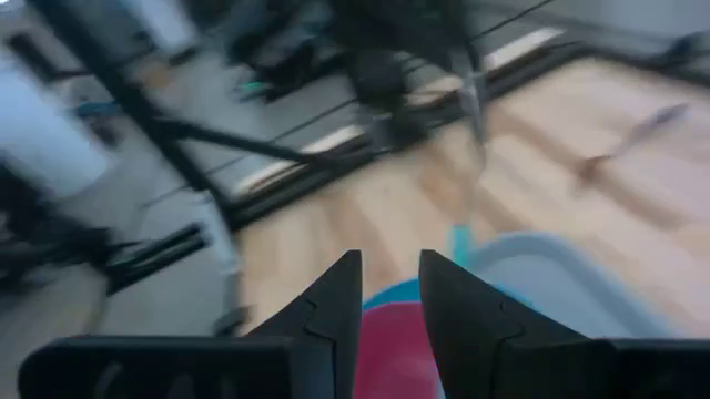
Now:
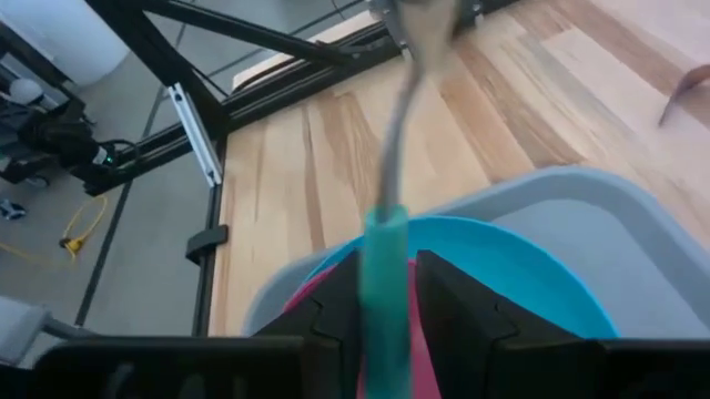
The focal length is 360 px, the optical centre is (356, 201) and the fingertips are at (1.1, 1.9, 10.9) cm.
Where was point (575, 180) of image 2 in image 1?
[528, 239]
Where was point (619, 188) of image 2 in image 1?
[557, 242]
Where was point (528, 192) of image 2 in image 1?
[497, 251]
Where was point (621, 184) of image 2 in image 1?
[557, 239]
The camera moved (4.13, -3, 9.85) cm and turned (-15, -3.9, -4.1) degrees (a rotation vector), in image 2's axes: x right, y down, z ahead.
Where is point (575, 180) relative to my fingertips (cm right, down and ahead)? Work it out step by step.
Same point in image 1: (528, 239)
Lens distortion: small
With the camera's turn undone = (528, 239) rotated by (15, 3.9, 4.1) degrees = (560, 158)
Parallax in y = 158 - 180 = -22 px
Pixels from centre = 158 - 201 = -43 px
Depth = (focal length * move down - pixels from centre * move ahead) / parallax = (360 * (-3) - (-43) * 9.85) / (-22) = (-1080 - (-423.55)) / (-22) = -656.45 / (-22) = 29.8 cm
Right of the camera ≈ 18.3 cm
Down from the camera ≈ -1.8 cm
From the fingertips = (right, down, depth) - fingertips = (18.3, -1.8, 29.8) - (1.1, 1.9, 10.9) = (17.2, -3.7, 18.9) cm
If I closed now, would that point be between the fingertips? no
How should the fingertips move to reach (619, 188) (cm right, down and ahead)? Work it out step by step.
Same point in image 1: (557, 242)
Lens distortion: small
With the camera's turn undone = (557, 242) rotated by (15, 3.9, 4.1) degrees = (590, 163)
Parallax in x = 590 - 619 = -29 px
Pixels from centre = 590 - 356 = 234 px
Depth = (focal length * move right - pixels from centre * move ahead) / parallax = (360 * 4.13 - 234 * 9.85) / (-29) = (1486.8 - 2304.9) / (-29) = -818.1 / (-29) = 28.2 cm
Right of the camera ≈ 20.9 cm
Down from the camera ≈ -1.0 cm
From the fingertips = (right, down, depth) - fingertips = (20.9, -1.0, 28.2) - (1.1, 1.9, 10.9) = (19.8, -2.9, 17.3) cm
If I closed now, would that point be between the fingertips? no
